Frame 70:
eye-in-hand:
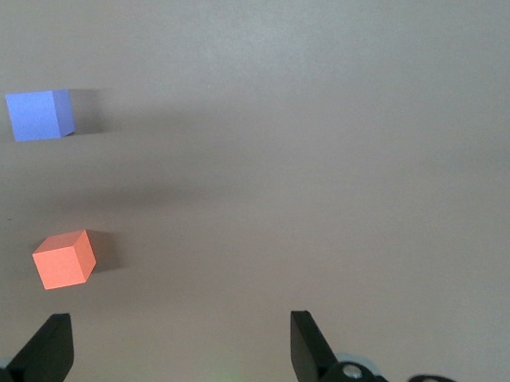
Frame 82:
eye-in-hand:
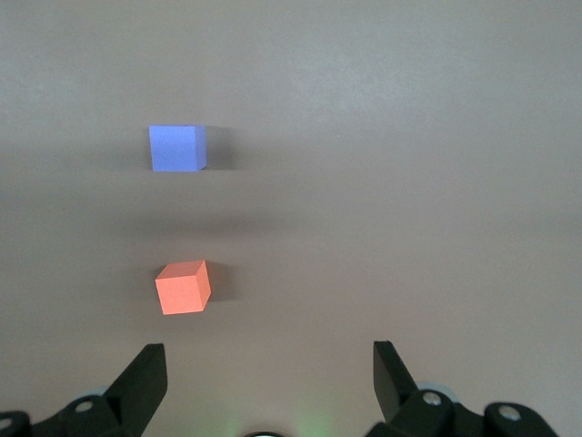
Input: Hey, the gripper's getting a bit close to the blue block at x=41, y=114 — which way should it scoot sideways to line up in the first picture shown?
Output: Left
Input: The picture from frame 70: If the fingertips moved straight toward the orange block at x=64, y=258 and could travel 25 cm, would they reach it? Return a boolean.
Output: False
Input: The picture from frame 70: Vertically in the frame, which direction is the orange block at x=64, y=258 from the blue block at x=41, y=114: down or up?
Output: Down
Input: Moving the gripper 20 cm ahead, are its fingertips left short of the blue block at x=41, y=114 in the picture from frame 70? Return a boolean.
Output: True
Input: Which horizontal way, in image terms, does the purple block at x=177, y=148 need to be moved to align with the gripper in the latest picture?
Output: Right
